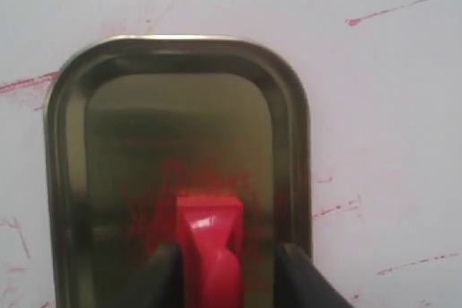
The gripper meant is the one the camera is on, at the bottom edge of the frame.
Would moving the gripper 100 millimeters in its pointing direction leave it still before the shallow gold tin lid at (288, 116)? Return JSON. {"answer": false}
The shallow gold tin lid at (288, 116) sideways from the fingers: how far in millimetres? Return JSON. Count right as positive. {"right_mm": 23}
